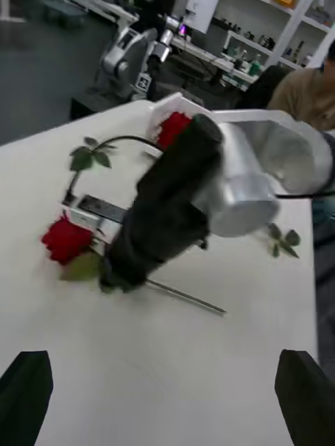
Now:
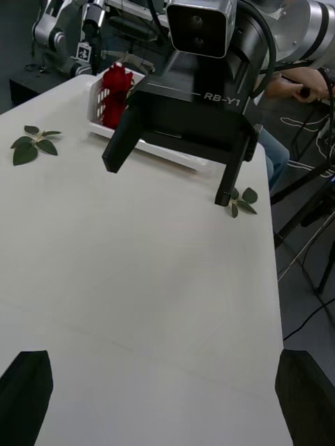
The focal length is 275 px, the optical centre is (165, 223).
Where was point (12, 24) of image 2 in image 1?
[83, 53]
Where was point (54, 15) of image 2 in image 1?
[123, 48]
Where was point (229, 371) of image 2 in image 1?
[259, 423]
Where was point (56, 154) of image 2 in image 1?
[110, 166]
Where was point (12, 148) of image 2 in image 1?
[71, 155]
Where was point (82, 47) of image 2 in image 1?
[143, 78]
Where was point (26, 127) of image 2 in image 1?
[85, 138]
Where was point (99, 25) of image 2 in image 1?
[162, 60]
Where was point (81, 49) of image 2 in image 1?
[142, 79]
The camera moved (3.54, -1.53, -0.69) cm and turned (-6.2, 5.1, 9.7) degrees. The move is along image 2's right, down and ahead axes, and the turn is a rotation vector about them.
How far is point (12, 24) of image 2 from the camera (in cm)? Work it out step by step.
Match in image 1: (83, 53)
Lens distortion: small
Corrected for the turn = (83, 53) rotated by (6.2, -5.1, -9.7) degrees = (14, 22)
Shift in x = 14 - 12 = 2 px, too small to triangulate
Depth by eye: about 335.0 cm
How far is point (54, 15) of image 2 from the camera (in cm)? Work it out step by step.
Match in image 1: (123, 48)
Lens distortion: too large to triangulate
Depth by eye: about 173.1 cm
